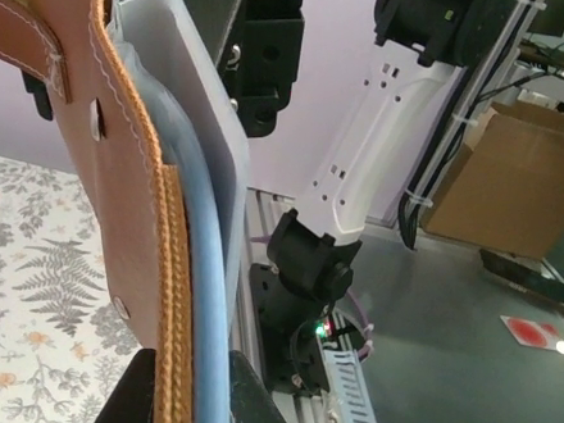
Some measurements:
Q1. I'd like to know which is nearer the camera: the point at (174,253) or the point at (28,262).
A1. the point at (174,253)

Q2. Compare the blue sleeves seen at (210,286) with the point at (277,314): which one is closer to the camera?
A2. the blue sleeves seen at (210,286)

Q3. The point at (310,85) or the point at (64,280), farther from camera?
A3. the point at (310,85)

